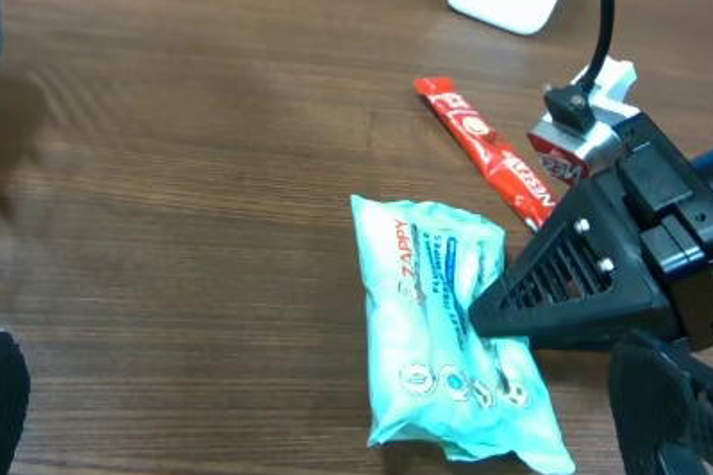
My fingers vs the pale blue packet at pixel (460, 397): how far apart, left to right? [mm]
50 to the right
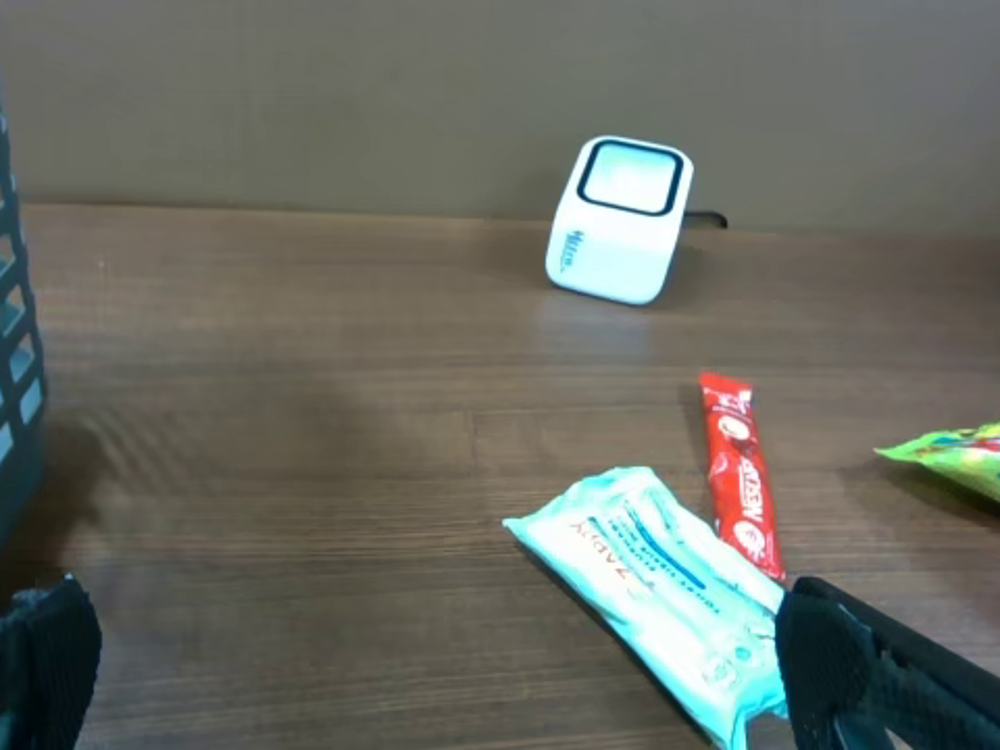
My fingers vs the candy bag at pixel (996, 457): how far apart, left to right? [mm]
285 to the right
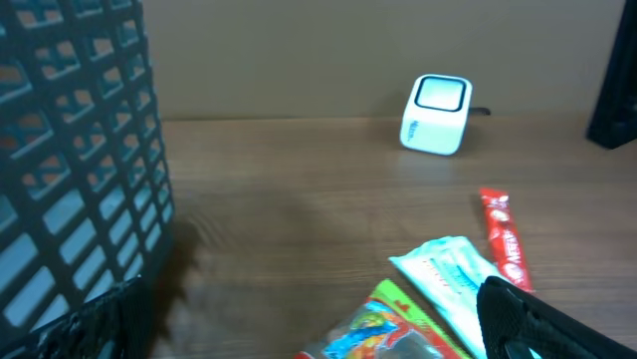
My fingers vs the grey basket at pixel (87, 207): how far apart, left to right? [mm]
137 to the left
